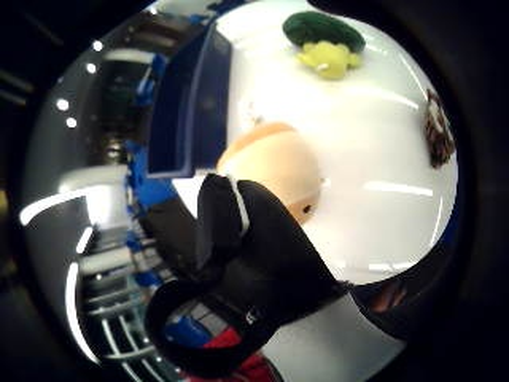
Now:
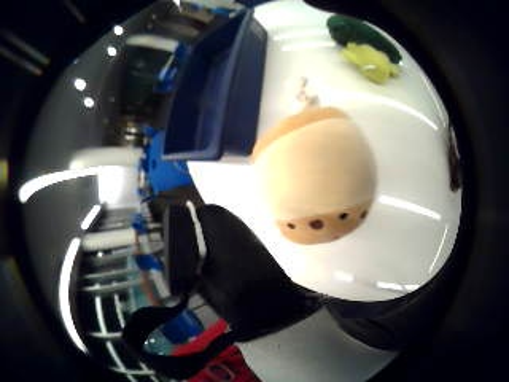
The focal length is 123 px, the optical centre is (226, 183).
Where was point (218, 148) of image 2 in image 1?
[190, 167]
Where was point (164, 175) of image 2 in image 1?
[150, 190]
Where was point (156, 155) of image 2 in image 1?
[141, 170]
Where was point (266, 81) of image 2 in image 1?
[231, 95]
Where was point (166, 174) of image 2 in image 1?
[152, 188]
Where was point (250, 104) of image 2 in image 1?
[216, 119]
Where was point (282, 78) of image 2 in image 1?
[244, 90]
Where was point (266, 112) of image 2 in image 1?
[232, 124]
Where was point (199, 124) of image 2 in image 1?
[177, 140]
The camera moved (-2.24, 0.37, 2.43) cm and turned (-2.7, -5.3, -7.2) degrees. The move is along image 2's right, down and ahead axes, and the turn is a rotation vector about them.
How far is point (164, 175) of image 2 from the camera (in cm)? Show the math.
In image 1: (150, 190)
Lens distortion: too large to triangulate
Estimated depth ≈ 68.8 cm
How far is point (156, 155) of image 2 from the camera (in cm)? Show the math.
In image 1: (141, 170)
Lens distortion: too large to triangulate
Estimated depth ≈ 75.1 cm
